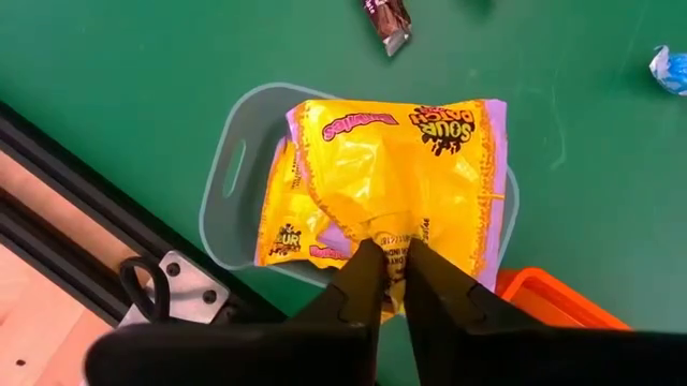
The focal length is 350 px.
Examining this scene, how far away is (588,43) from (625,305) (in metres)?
0.177

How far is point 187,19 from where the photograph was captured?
23.9cm

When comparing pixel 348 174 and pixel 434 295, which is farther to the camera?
pixel 348 174

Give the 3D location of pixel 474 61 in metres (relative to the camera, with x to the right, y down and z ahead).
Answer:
(0.085, -0.089, 0.228)

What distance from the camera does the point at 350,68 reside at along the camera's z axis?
0.769ft

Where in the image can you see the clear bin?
(231, 177)

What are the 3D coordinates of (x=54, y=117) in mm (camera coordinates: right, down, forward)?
(-214, -58, 251)

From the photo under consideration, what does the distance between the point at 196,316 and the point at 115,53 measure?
0.638 ft

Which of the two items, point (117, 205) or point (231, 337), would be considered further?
point (117, 205)

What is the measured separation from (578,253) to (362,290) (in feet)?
0.741

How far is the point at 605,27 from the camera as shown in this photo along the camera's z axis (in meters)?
0.221

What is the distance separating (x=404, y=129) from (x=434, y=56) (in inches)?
5.94

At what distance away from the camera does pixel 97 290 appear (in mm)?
240

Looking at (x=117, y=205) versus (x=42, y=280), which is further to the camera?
(x=42, y=280)

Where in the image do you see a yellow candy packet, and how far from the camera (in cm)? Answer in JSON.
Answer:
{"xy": [376, 182], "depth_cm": 9.9}

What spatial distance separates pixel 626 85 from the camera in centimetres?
22.3

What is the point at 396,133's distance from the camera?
10.4 centimetres

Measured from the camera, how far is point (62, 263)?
24.1cm

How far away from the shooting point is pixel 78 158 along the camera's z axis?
0.252m
